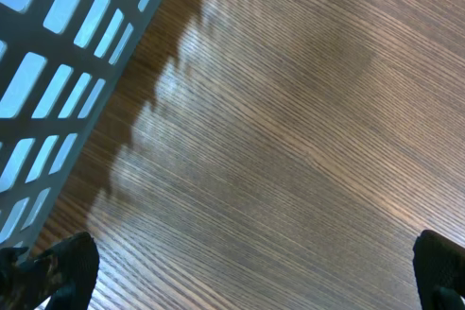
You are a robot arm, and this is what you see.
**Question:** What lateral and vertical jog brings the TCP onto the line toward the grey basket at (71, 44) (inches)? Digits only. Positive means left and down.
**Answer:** (+3.6, -1.9)

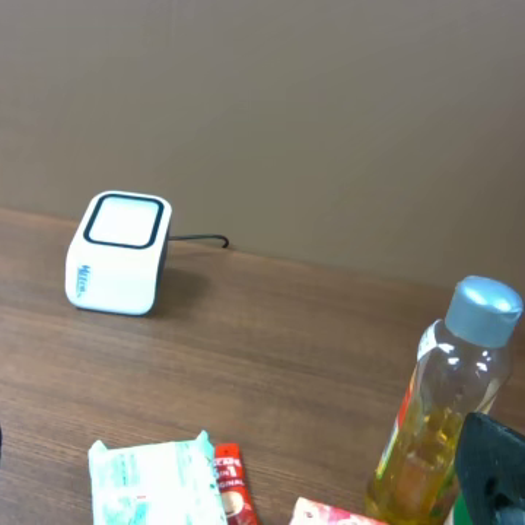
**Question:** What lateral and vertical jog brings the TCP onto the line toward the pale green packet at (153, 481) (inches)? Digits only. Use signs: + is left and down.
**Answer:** (+1.7, +5.9)

